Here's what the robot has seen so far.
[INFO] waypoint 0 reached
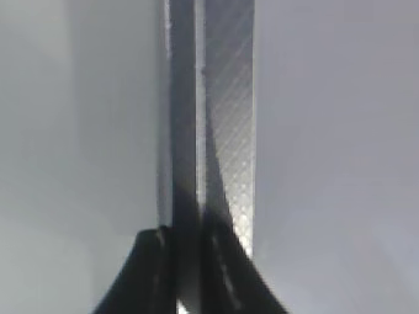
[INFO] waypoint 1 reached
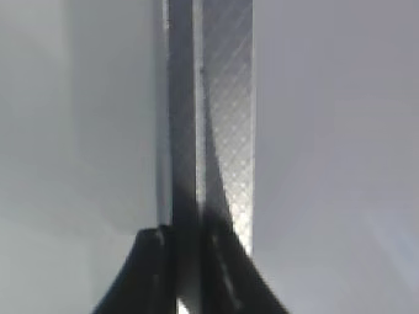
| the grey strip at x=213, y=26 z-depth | 117 millimetres |
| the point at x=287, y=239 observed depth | 141 millimetres |
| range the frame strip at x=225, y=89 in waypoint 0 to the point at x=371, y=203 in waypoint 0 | 43 millimetres |
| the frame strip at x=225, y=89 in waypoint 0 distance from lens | 125 millimetres |
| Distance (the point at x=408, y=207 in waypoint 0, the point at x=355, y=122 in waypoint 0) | 25 millimetres |
